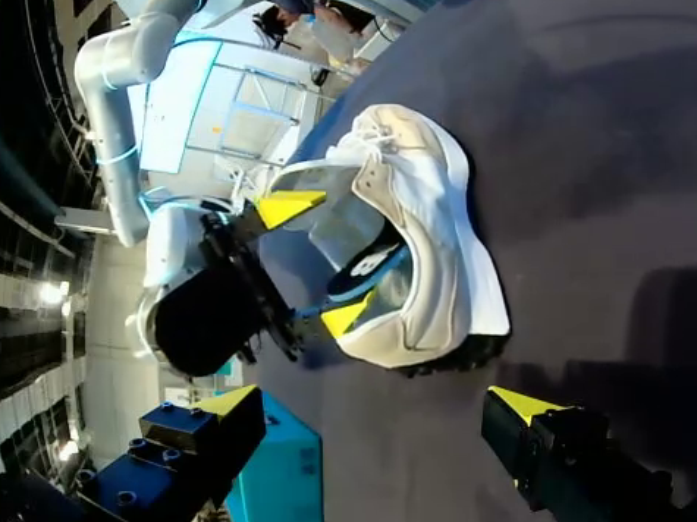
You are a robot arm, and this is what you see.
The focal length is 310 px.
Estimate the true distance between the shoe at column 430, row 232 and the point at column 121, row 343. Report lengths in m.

7.4

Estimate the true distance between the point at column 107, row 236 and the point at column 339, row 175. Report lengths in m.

7.7

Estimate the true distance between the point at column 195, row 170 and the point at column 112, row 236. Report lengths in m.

3.5

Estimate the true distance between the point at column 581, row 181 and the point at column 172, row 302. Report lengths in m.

0.3

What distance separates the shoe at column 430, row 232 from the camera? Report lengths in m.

0.2

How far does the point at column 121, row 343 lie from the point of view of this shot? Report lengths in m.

5.3

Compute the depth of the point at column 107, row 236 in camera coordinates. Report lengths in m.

5.5

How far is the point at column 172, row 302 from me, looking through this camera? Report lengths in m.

0.2

